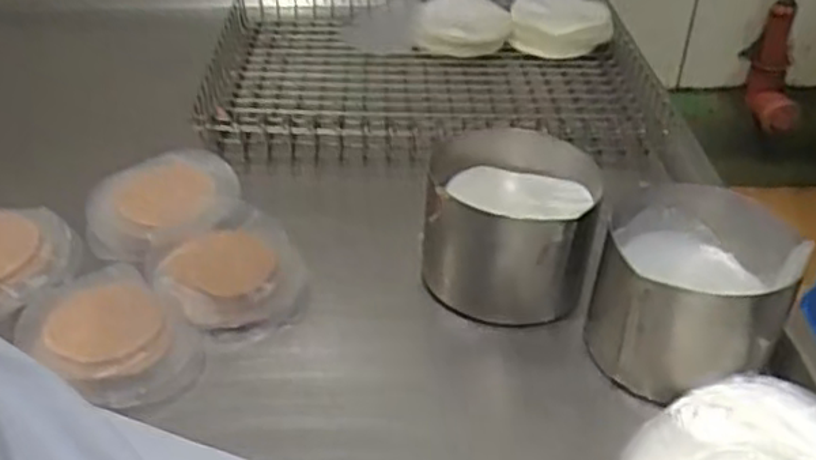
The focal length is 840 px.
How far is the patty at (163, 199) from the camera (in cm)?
76.7
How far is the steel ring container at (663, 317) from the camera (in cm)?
65.0
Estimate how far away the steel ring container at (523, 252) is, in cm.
71.4
